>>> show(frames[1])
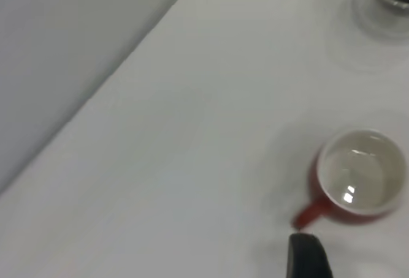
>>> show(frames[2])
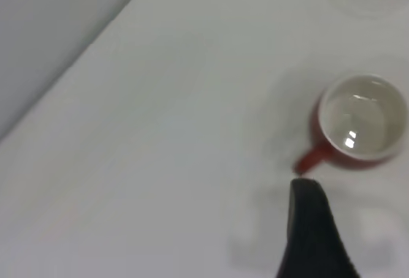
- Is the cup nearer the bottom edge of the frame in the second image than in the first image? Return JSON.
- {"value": "no"}
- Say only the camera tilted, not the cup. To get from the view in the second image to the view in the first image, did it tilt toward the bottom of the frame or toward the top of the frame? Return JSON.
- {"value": "toward the top of the frame"}
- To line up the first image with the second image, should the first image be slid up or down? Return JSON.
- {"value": "up"}
